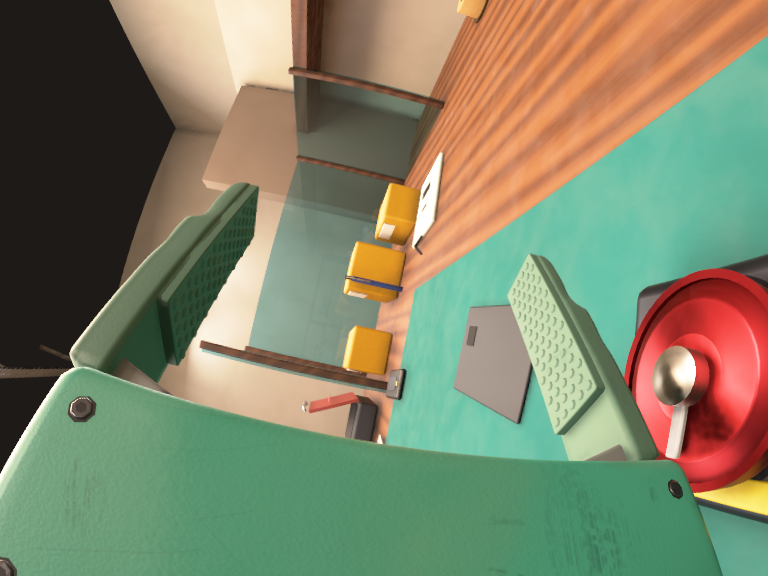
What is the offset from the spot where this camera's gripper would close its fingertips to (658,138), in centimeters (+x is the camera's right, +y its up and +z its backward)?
(16.0, 7.2, -3.5)

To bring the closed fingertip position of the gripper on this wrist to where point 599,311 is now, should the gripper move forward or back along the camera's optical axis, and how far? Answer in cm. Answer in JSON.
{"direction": "forward", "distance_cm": 7.4}

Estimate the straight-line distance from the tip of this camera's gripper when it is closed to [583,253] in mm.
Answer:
172

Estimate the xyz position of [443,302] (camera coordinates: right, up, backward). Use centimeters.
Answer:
(8.9, -2.2, -57.8)

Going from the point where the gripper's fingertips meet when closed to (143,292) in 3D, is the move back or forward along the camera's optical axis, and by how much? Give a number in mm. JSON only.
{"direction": "back", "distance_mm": 71}

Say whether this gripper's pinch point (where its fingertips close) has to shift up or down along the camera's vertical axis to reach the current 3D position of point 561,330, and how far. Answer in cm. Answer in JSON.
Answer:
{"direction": "down", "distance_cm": 3.0}

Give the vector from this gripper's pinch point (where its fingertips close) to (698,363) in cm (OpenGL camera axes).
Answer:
(8.7, -3.8, 6.0)

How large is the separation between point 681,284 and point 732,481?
0.069 metres

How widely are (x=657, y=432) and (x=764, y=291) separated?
0.056 m

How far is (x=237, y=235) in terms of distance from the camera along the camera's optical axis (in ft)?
0.393

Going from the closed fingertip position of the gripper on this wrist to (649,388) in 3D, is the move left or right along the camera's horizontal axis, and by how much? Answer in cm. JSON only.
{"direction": "right", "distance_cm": 8.7}

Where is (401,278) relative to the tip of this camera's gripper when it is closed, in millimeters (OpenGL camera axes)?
(43, 8, -888)

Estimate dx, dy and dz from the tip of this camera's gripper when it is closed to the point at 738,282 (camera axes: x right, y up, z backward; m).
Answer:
(0.103, -0.015, 0.062)

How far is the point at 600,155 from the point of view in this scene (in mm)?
251

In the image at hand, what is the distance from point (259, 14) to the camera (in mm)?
1187

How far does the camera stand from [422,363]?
2.020 feet

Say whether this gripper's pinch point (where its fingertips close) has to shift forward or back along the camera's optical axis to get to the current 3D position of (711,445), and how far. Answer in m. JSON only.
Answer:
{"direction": "back", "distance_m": 0.068}

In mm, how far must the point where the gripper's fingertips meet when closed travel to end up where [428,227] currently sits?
670

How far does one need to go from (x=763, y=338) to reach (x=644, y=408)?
50 millimetres

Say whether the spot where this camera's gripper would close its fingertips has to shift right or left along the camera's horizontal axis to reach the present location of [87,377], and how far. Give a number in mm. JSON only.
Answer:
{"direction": "left", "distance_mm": 44}
